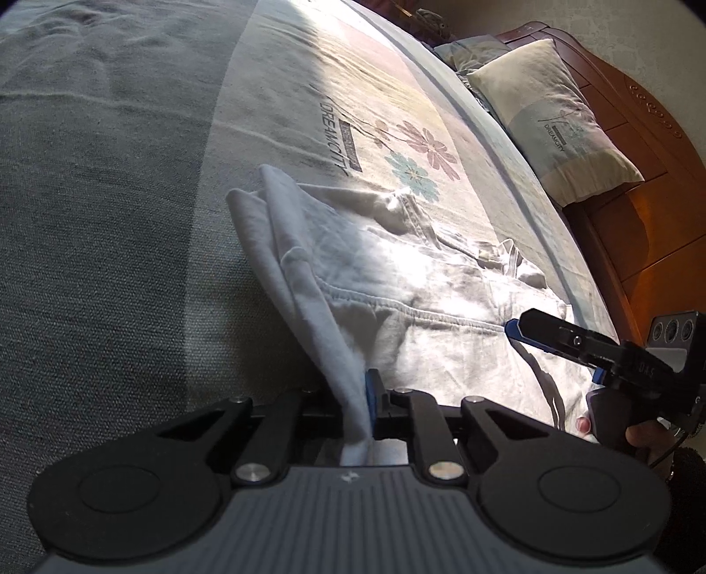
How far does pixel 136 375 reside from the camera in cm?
10.2

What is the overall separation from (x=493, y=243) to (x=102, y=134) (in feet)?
1.302

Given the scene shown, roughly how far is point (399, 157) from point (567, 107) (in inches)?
36.51

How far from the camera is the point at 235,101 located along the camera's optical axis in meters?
0.201

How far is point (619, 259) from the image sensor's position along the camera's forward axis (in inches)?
30.90

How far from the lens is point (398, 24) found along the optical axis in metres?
1.462

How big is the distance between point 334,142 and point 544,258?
425 millimetres

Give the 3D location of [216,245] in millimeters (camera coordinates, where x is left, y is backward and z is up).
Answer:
(65, -146, 24)

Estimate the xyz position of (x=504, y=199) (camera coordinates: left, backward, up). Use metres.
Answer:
(-0.258, -0.492, 0.160)

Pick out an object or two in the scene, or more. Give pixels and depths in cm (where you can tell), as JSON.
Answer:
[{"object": "pillow", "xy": [552, 119], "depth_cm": 79.9}, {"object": "white T-shirt", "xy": [441, 283], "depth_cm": 24.1}, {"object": "bedspread", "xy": [110, 177], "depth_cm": 12.2}, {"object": "wooden headboard", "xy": [640, 212]}]

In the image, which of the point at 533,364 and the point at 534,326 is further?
the point at 533,364

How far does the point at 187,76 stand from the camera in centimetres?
18.3

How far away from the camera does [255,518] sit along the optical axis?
0.046 m

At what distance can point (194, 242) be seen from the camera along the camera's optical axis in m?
0.139

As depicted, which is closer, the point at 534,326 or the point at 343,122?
the point at 534,326

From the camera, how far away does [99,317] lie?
100 millimetres

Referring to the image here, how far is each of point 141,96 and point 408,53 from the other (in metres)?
0.838

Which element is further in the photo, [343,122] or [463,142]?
[463,142]
